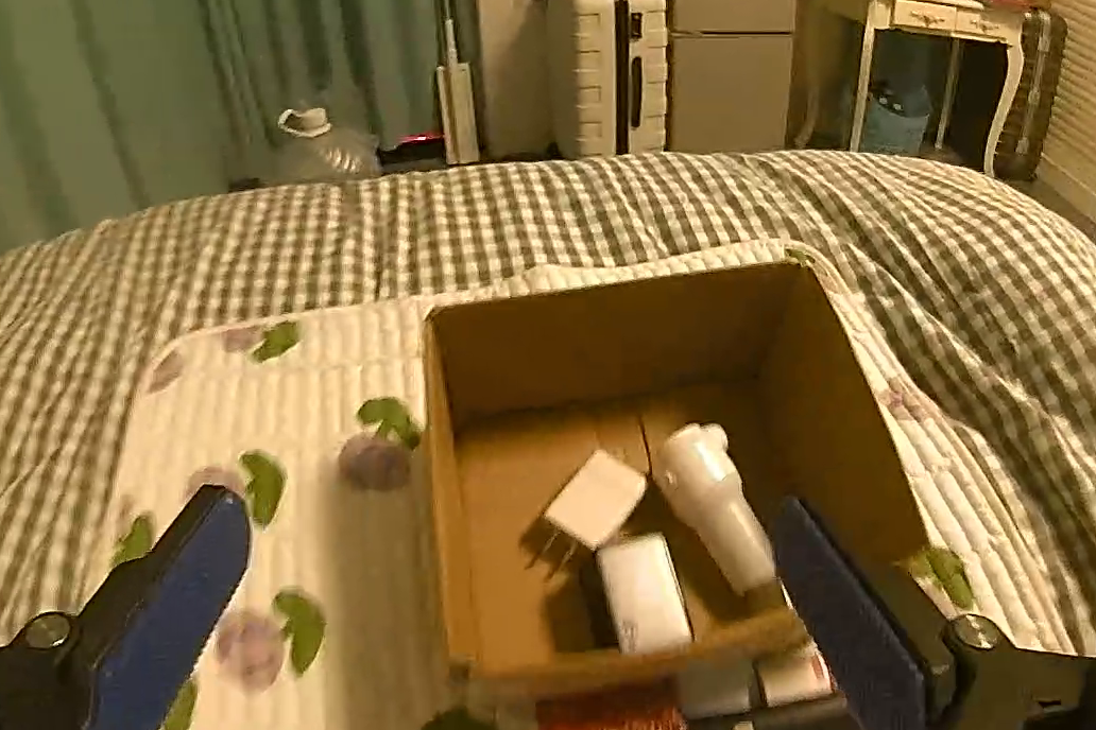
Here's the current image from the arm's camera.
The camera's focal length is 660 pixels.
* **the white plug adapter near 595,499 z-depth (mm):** 356
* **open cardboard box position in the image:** 832,411
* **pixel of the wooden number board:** no wooden number board in this image
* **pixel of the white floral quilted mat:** 278,411
